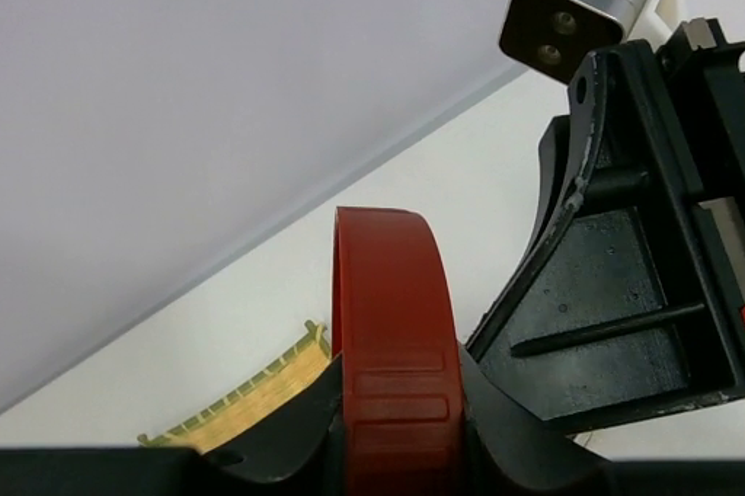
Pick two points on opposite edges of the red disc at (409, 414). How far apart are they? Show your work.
Real span ≈ 1.9 cm
Endpoints: (344, 418), (463, 412)
Apparent span = √((463 − 344)² + (418 − 412)²) = 119 px
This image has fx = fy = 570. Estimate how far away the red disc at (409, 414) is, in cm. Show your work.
Depth = focal length × real span ÷ apparent span = 570 × 1.9 ÷ 119 = 9.1 cm
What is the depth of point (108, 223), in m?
0.54
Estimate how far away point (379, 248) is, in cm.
10.6
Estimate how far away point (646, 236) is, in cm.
15.9
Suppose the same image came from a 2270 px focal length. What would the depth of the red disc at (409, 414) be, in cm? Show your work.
Depth = focal length × real span ÷ apparent span = 2270 × 1.9 ÷ 119 = 36.2 cm
